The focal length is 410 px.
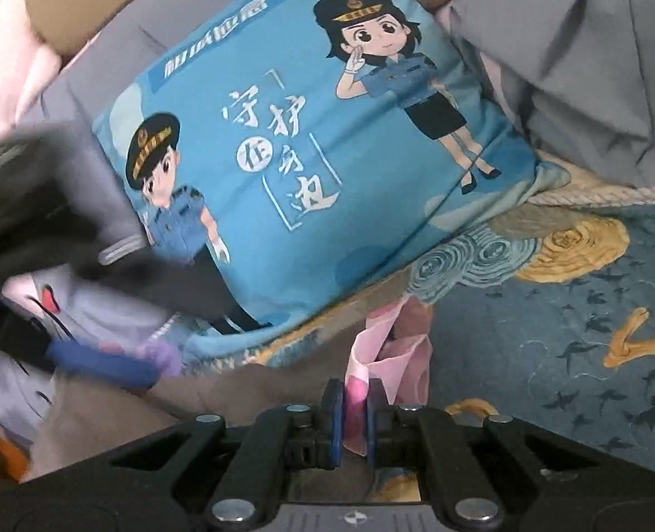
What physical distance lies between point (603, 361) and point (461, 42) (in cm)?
31.7

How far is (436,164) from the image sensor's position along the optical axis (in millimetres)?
320

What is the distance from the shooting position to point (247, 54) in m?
0.361

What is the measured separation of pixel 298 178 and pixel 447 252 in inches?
5.31

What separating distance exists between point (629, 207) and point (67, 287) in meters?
0.673

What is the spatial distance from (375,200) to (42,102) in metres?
0.528

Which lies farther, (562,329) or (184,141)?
(184,141)

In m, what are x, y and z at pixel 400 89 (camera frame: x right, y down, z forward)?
(0.062, -0.157, 0.338)

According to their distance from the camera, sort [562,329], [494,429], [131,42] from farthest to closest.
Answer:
[131,42] → [562,329] → [494,429]

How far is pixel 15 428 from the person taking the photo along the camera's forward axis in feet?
1.999

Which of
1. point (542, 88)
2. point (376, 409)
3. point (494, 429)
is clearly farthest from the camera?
point (542, 88)

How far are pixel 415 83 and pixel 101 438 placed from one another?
15.38 inches

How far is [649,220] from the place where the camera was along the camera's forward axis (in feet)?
0.681

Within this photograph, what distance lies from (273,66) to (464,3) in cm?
18.9

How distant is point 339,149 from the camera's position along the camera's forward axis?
0.333 m

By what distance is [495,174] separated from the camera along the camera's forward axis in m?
0.313

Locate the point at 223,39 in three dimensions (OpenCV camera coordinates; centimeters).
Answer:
(-11.2, -23.7, 37.4)

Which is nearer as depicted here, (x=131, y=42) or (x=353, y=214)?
(x=353, y=214)

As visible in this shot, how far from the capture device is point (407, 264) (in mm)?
332

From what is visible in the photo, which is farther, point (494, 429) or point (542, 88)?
point (542, 88)

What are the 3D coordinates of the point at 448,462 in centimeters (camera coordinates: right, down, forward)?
(2.1, 3.5, 6.5)

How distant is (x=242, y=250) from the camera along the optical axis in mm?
348

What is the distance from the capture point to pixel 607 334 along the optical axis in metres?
0.165
